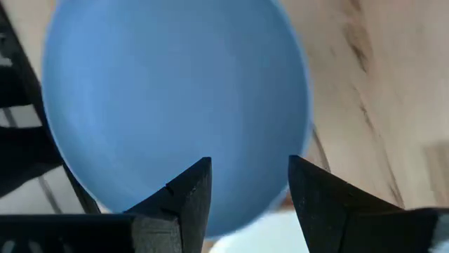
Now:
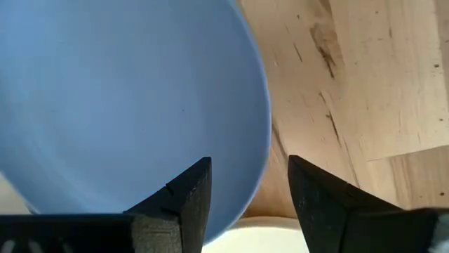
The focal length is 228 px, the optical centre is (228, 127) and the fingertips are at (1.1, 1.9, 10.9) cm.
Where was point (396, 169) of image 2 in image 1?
[431, 161]
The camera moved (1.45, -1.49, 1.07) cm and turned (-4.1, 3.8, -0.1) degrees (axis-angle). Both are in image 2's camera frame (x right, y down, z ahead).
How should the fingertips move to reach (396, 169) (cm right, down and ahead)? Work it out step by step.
In image 1: (431, 161)
Lens distortion: small
Without the rotation = (431, 161) rotated by (4.1, -3.8, 0.1) degrees = (404, 143)
Parallax in y = 143 - 169 = -26 px
Pixels from centre = 143 - 127 = 16 px
Depth = (focal length · move down - pixels from centre · move ahead) / parallax = (228 · (-1.49) - 16 · 1.07) / (-26) = (-339.72 - 17.12) / (-26) = -356.84 / (-26) = 13.7 cm
Right of the camera = (x - centre x) · depth / focal length = (396 - 228) · 13.7 / 228 = 10.1 cm
Down from the camera = (y - centre y) · depth / focal length = (169 - 127) · 13.7 / 228 = 2.5 cm
Offset = (right, down, depth) - fingertips = (10.1, 2.5, 13.7) - (1.1, 1.9, 10.9) = (9.0, 0.6, 2.8) cm
Is that point where the fingertips would close? no
